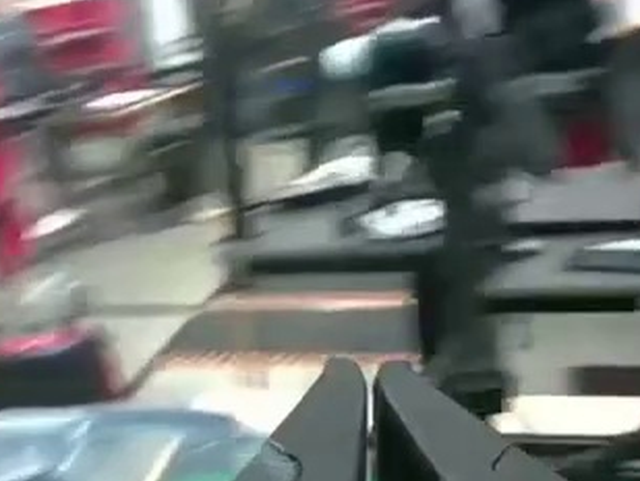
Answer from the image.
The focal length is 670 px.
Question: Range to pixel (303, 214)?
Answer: around 133.9 cm

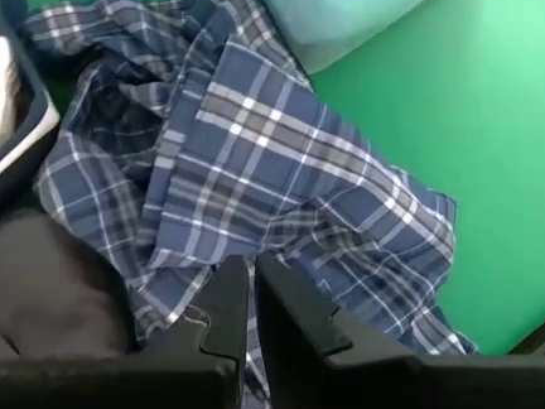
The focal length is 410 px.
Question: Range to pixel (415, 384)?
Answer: around 4.1 cm

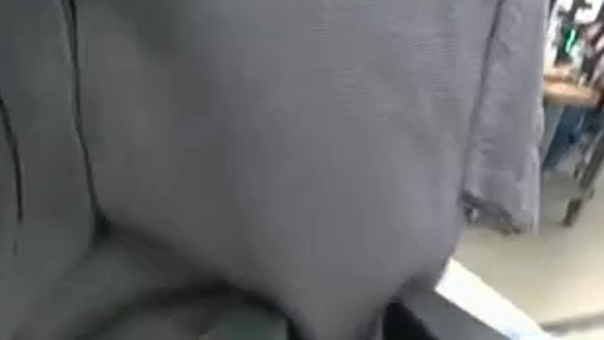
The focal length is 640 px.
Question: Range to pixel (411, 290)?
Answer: around 9.8 cm

